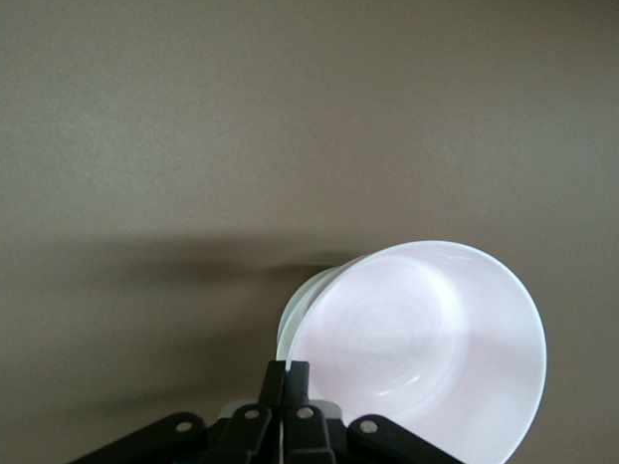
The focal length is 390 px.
Prompt: hey which is further back, point [447, 352] or point [266, 204]
Tell me briefly.
Response: Point [266, 204] is further.

Prompt: camera to point [191, 458] distance pls
Measure in inches. Tell me briefly.
Response: Estimated at 4.1 inches.

Prompt: Which is nearest the camera out of point [426, 123] and point [482, 253]? Tell me briefly.
Response: Point [482, 253] is closest.

Prompt: What's the front-to-back distance from point [375, 438] to point [595, 361], relative to the camera? Measure in inches. Tell me briefly.
Response: Approximately 10.7 inches.

